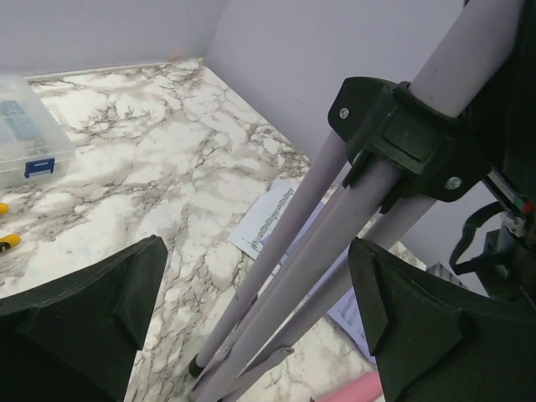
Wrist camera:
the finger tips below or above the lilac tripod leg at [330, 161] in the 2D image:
below
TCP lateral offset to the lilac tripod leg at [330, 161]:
right 3.6 centimetres
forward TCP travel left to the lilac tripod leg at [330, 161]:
4.1 centimetres
